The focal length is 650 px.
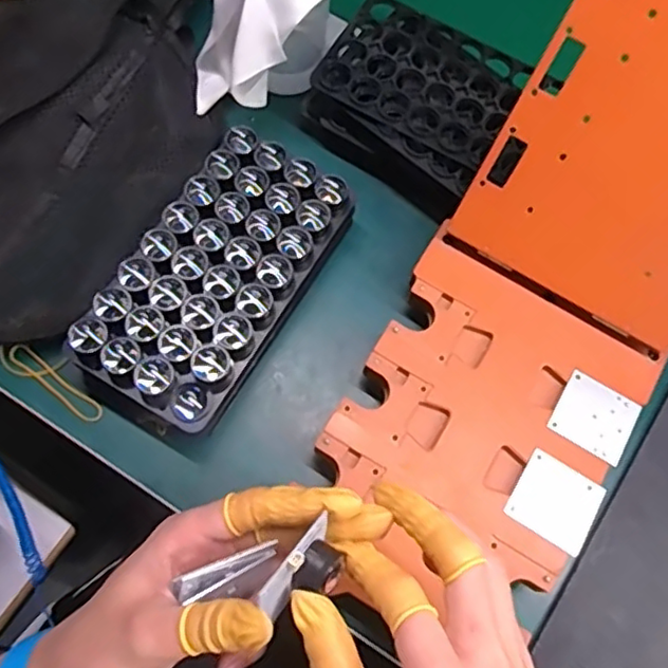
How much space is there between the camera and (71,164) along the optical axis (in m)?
0.458

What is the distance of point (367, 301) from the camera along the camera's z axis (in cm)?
46.1

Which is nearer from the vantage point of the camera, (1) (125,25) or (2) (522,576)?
(2) (522,576)

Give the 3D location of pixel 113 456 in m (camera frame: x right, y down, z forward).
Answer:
(-0.145, 0.081, 0.427)

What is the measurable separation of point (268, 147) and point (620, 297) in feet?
0.811

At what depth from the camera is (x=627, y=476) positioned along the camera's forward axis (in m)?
0.424

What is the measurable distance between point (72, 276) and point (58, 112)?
0.386 ft

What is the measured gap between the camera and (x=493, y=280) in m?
0.432

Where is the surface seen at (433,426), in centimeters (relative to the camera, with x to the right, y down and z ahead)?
(6.1, 5.7, 39.7)

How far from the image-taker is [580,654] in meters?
0.385

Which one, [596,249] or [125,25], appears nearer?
[596,249]

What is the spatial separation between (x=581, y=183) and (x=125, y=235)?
305 millimetres

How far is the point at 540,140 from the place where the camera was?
388 mm

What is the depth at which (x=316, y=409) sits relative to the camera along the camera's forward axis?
430 mm

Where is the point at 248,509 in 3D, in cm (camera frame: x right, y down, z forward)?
(-3.7, 7.7, 28.5)

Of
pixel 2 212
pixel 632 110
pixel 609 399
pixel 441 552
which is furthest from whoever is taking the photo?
pixel 2 212

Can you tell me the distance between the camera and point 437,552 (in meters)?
0.264

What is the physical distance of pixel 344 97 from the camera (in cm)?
45.8

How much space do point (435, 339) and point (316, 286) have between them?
0.097 metres

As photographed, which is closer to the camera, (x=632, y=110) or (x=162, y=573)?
(x=162, y=573)

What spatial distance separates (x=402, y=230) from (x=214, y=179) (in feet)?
0.472

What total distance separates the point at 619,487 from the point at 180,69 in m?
0.432

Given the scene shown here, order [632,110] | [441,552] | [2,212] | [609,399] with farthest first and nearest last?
[2,212], [609,399], [632,110], [441,552]
